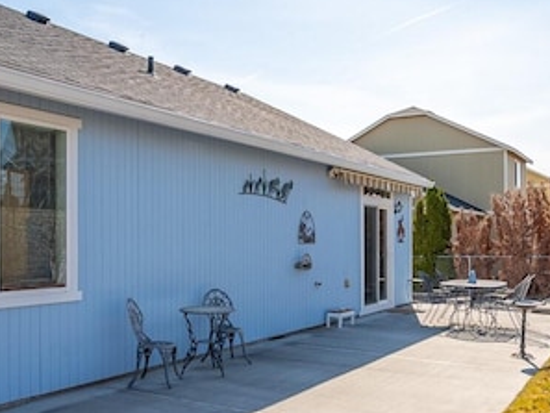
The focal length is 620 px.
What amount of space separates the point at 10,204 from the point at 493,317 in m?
7.85

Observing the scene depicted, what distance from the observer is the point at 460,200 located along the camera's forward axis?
23101mm

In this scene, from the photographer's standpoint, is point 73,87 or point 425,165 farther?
point 425,165

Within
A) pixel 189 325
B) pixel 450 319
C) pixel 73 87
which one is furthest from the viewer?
pixel 450 319

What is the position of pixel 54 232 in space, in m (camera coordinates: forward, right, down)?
(6.30, -2.14, 0.26)

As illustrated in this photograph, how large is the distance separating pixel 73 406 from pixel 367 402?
272 centimetres

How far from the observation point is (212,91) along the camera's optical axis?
10.9m

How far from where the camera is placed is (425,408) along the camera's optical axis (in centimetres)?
551

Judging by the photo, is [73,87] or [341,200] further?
[341,200]

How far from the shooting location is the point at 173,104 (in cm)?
777

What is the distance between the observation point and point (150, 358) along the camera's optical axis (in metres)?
7.49

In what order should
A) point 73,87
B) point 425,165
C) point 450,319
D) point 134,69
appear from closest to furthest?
point 73,87 < point 134,69 < point 450,319 < point 425,165

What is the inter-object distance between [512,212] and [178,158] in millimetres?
11522

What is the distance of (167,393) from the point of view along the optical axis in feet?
20.6

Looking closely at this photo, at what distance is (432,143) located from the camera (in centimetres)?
2395

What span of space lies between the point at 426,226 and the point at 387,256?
5306 millimetres

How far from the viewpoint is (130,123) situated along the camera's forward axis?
7202 millimetres

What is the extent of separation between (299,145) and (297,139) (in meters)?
0.69

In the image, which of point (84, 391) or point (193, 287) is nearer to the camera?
point (84, 391)

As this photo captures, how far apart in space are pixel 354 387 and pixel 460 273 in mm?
11838

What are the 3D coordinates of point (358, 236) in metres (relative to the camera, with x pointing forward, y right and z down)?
(12.20, 1.67, 0.59)

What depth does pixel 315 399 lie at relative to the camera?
5906 mm

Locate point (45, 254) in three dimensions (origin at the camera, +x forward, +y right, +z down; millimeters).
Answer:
(6232, -2202, 476)
